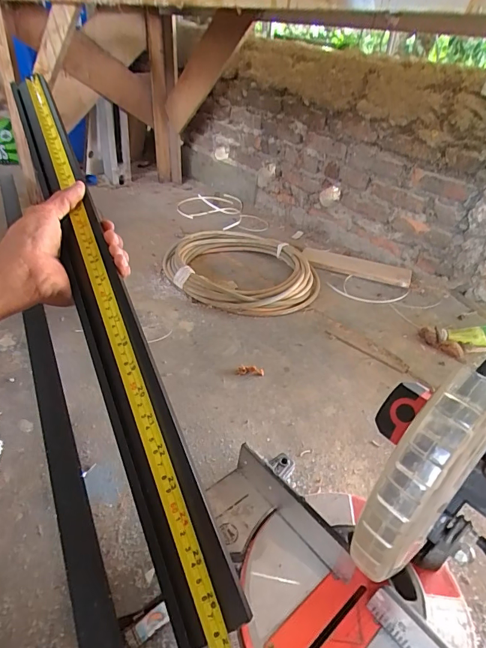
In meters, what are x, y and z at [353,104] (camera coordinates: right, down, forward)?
(0.317, -0.628, 1.150)

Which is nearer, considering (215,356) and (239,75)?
(215,356)

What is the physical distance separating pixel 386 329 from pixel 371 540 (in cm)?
79.1

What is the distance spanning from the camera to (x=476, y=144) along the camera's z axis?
40.52 inches

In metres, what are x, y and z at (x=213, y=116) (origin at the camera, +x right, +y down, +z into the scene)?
(-0.115, -0.820, 1.585)

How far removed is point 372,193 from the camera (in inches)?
50.73

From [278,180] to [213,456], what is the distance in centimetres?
111.5

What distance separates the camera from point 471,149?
1045 millimetres

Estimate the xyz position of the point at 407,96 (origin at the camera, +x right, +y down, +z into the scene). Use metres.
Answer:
(0.441, -0.610, 1.076)

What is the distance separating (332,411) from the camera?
0.810 meters

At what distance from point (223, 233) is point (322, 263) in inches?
13.39

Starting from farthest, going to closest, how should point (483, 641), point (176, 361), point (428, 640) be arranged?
point (176, 361), point (483, 641), point (428, 640)

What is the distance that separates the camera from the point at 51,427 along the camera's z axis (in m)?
0.701

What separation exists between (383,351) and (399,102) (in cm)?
68.8

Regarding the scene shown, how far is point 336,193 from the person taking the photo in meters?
1.396

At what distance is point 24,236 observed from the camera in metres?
0.353

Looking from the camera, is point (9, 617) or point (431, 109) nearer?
point (9, 617)

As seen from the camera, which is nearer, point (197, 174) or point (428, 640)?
point (428, 640)

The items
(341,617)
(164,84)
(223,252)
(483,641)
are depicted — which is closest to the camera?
(341,617)

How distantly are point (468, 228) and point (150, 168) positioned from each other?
1.439 metres

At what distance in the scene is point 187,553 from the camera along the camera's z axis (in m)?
0.270

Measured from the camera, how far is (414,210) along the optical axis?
1.195 meters

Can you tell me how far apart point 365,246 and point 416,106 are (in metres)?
0.427
